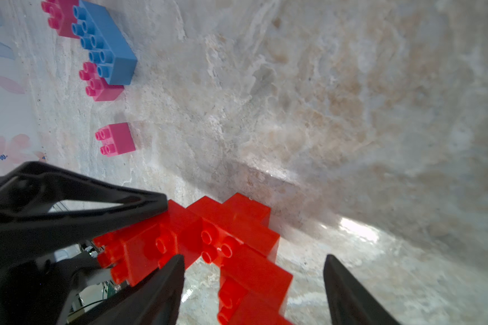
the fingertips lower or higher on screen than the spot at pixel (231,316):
higher
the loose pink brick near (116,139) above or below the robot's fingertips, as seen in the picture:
above
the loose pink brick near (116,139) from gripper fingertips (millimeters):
202
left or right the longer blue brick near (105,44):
left
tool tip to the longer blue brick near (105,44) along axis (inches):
4.9
